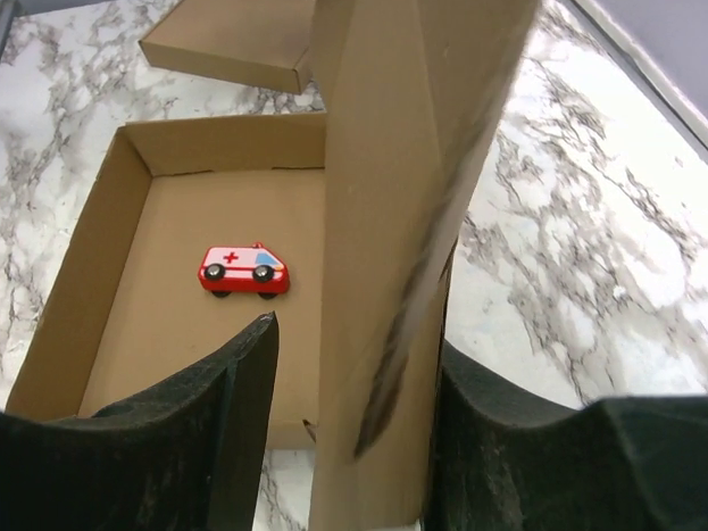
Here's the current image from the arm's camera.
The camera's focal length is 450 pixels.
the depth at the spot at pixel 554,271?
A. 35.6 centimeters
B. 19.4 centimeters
A. 35.6 centimeters
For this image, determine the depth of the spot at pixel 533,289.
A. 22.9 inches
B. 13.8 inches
B. 13.8 inches
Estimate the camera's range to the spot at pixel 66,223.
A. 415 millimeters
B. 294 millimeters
A. 415 millimeters
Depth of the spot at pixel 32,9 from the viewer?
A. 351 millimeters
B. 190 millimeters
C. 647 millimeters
C. 647 millimeters
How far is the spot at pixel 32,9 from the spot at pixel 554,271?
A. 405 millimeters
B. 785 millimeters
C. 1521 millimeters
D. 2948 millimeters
B. 785 millimeters
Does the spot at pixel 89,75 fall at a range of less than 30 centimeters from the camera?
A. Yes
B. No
B. No
